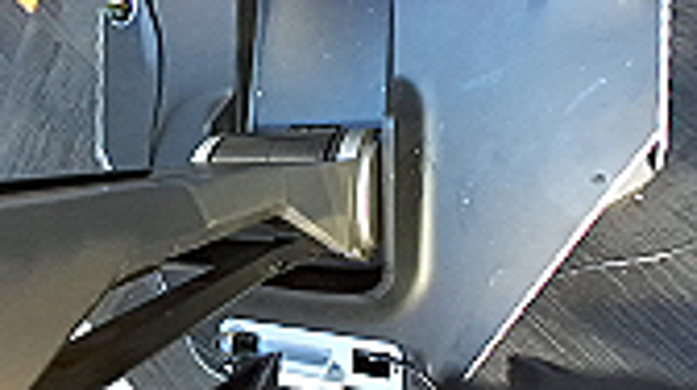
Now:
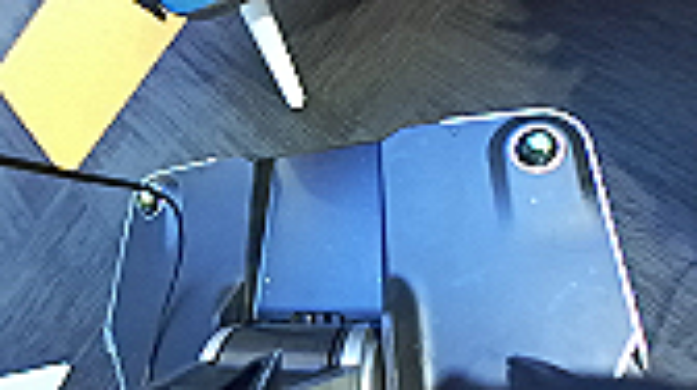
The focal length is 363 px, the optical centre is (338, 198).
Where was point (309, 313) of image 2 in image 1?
[305, 126]
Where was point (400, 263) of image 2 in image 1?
[406, 64]
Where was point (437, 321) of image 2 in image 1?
[444, 125]
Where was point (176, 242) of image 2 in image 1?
[157, 57]
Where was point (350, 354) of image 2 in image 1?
[347, 151]
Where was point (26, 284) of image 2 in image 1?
[20, 131]
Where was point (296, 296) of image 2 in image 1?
[292, 110]
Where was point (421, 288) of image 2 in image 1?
[428, 91]
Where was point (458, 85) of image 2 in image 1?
out of view
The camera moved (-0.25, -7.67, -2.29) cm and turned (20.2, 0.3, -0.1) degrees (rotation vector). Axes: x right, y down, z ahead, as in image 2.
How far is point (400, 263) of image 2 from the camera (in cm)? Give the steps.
Same point in image 1: (406, 64)
Lens distortion: small
Without the rotation = (406, 64) rotated by (-20.2, -0.3, 0.1) degrees = (400, 198)
Disparity in y = 198 - 263 = -65 px
Pixels from centre = 198 - 198 = 0 px
Depth = (focal length * move down - pixels from centre * move ahead) / disparity = (363 * (-7.67) - 0 * (-2.29)) / (-65) = (-2784.21 - 0) / (-65) = -2784.21 / (-65) = 42.8 cm
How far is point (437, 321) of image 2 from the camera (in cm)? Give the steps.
Same point in image 1: (444, 125)
Lens distortion: small
Without the rotation = (444, 125) rotated by (-20.2, -0.3, 0.1) degrees = (441, 255)
Disparity in y = 255 - 321 = -66 px
Pixels from centre = 255 - 198 = 57 px
Depth = (focal length * move down - pixels from centre * move ahead) / disparity = (363 * (-7.67) - 57 * (-2.29)) / (-66) = (-2784.21 - (-130.53)) / (-66) = -2653.68 / (-66) = 40.2 cm
